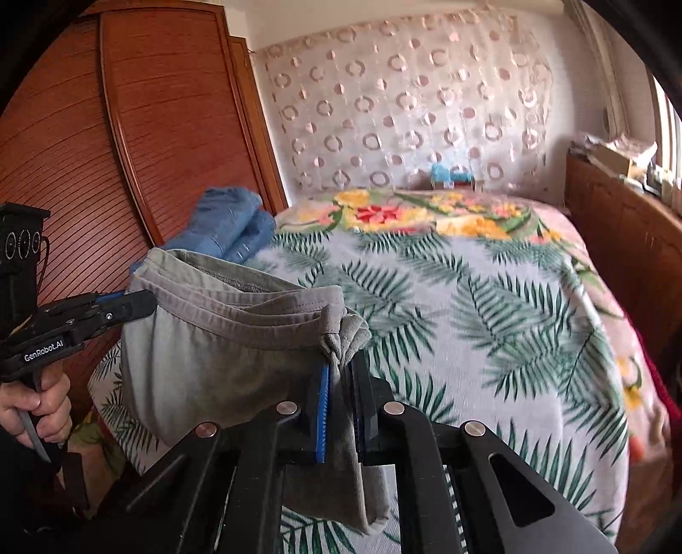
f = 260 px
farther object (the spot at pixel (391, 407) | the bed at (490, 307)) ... The bed at (490, 307).
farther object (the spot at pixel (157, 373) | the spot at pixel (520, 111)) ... The spot at pixel (520, 111).
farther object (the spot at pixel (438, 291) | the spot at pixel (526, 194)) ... The spot at pixel (526, 194).
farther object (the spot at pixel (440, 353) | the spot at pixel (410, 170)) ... The spot at pixel (410, 170).
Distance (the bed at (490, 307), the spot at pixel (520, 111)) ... 198 cm.
